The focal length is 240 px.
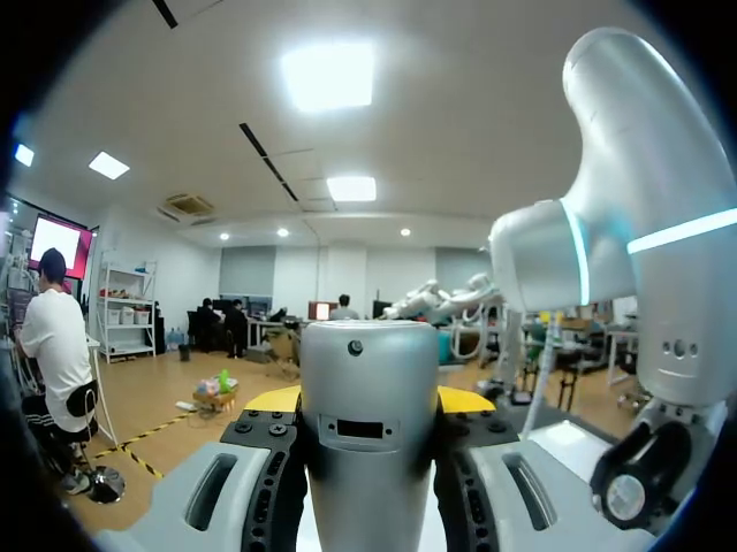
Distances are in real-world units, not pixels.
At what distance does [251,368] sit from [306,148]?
3325mm

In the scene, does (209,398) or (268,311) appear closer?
(209,398)

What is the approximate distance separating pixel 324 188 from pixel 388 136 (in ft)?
4.244

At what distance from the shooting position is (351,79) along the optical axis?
1.256 meters

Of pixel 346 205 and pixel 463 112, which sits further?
pixel 346 205

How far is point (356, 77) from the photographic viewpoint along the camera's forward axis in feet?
4.057

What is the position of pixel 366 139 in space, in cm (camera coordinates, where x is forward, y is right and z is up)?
(206.6, -7.6, 140.6)

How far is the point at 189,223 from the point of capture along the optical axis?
11.702 ft

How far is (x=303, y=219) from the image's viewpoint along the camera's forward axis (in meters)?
3.869

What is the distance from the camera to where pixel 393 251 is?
16.293ft

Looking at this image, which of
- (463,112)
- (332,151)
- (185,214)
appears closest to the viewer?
(463,112)

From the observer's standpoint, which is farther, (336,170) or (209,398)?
(336,170)

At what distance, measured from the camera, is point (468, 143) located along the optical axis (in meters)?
1.985

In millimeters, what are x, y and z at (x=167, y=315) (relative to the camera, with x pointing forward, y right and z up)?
(3506, -4089, -615)

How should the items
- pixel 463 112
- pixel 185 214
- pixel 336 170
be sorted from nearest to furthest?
pixel 463 112 → pixel 336 170 → pixel 185 214

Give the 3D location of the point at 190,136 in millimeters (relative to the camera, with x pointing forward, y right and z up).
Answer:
(1521, -1787, 1445)

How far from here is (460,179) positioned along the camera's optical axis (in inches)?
106.52

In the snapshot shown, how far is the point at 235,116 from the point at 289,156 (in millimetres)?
833

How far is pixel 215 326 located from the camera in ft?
13.885

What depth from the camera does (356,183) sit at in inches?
114.63

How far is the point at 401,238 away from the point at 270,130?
3403 mm

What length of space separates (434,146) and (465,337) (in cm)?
369.4

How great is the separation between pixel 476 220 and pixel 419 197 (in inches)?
48.56
